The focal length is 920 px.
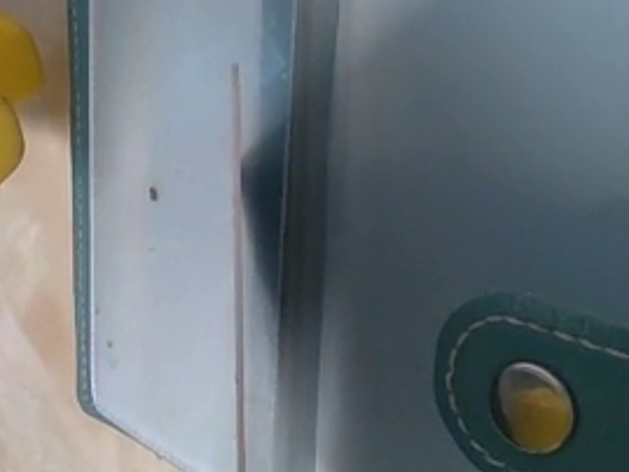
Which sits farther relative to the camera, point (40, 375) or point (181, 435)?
point (40, 375)

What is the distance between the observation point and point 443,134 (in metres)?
0.12

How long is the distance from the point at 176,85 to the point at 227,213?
0.082 ft

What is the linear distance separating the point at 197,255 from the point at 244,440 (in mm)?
33

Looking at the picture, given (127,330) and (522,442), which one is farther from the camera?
(127,330)

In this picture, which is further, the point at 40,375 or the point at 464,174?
the point at 40,375

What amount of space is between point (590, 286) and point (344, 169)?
4.3 cm

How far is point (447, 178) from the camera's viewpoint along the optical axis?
0.412 feet

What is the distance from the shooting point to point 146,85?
0.546ft

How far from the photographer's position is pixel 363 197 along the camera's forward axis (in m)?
0.14

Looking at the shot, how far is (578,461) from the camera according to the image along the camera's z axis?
99 mm

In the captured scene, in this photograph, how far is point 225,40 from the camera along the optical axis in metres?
0.15

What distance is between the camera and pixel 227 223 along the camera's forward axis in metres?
0.15

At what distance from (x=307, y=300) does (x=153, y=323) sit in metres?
0.04

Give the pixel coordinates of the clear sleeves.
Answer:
[174,197]

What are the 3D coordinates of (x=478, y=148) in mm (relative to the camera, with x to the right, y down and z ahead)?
(21, -11, 121)

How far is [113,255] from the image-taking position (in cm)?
18.2

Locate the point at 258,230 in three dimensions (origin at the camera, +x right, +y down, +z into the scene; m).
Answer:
(-0.009, -0.001, 0.150)
